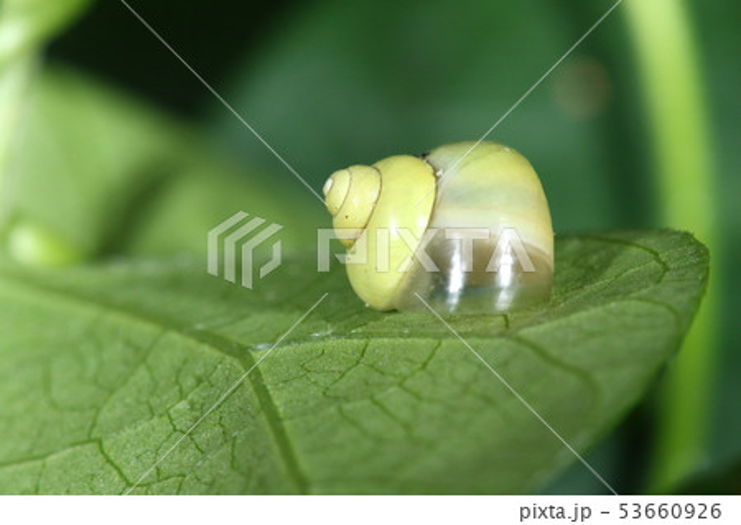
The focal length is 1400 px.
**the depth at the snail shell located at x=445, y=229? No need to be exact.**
Approx. 11cm.

